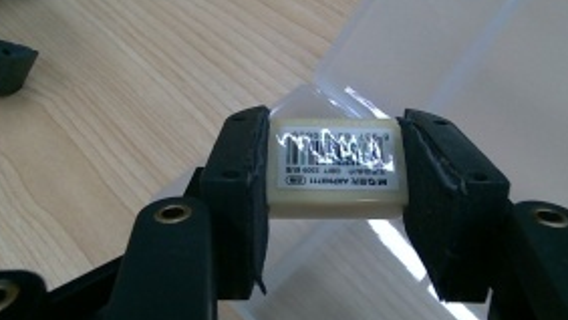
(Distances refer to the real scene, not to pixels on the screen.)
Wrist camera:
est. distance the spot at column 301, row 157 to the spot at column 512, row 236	4.5cm.
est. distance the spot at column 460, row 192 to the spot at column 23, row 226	14.9cm.
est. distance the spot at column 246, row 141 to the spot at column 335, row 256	7.8cm.
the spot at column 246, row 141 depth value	8.7cm.
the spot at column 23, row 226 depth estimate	15.7cm.
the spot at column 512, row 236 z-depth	6.8cm.
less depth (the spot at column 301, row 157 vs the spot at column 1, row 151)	The spot at column 301, row 157.
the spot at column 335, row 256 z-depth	15.1cm.
